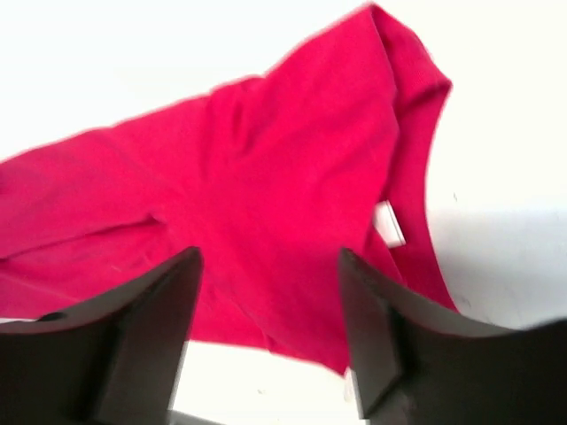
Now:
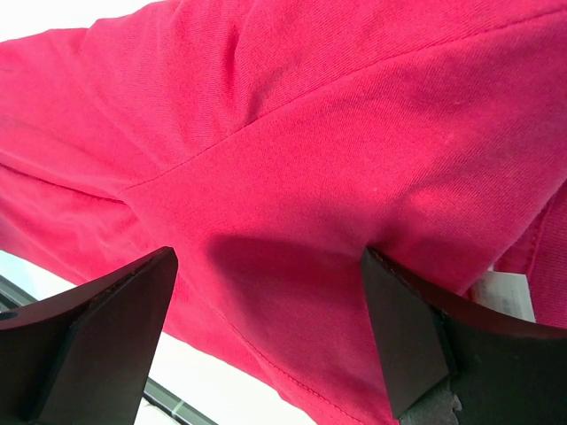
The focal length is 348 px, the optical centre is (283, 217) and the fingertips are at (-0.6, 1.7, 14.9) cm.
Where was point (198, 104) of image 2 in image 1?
[215, 149]
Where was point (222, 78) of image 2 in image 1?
[232, 131]
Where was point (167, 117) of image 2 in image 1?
[194, 160]
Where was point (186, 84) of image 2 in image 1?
[208, 138]
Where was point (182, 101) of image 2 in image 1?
[204, 149]
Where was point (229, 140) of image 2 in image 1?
[234, 167]
